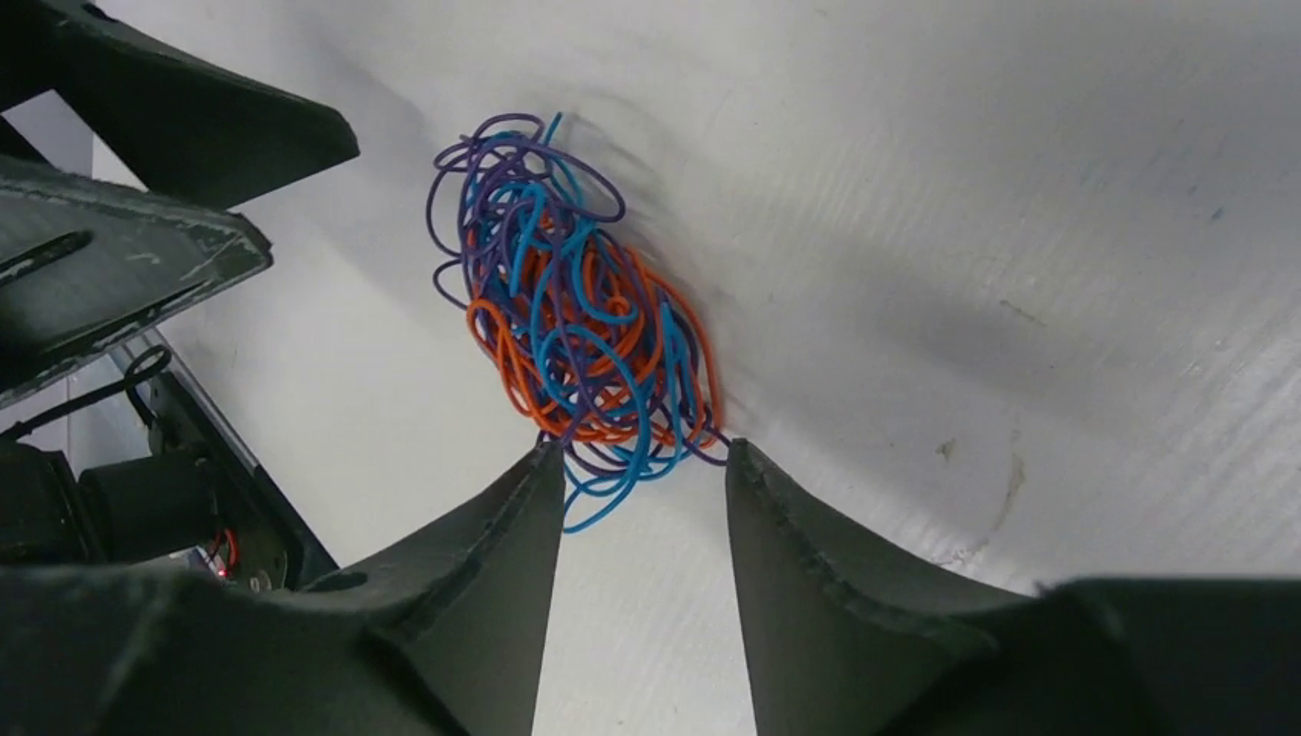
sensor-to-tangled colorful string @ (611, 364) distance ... 0.185 meters
